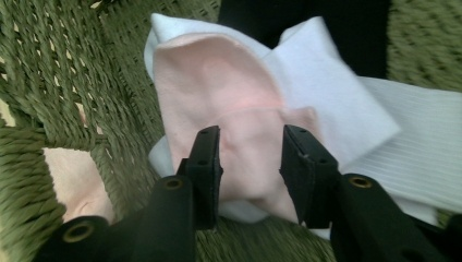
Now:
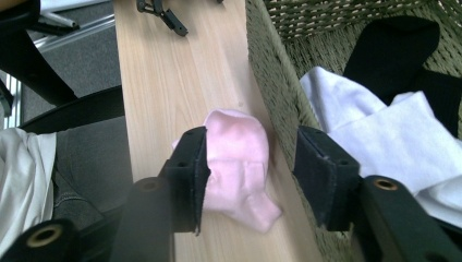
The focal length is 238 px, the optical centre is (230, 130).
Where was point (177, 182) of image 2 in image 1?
on the gripper
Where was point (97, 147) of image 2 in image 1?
out of view
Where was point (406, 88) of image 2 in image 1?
[305, 14]
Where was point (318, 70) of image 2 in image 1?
[156, 19]
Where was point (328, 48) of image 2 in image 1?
out of view
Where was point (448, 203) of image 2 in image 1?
hidden
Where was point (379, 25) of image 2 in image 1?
out of view
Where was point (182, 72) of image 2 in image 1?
hidden
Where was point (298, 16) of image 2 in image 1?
out of view
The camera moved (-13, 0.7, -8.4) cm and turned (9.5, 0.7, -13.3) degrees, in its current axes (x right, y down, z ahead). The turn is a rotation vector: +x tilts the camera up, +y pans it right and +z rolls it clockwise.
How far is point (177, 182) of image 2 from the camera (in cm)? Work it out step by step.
In image 1: it moves with the camera, so can't triangulate
Estimated depth ≈ 7.2 cm
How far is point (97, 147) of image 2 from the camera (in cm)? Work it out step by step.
In image 1: out of view, so can't triangulate
Estimated depth ≈ 39.5 cm
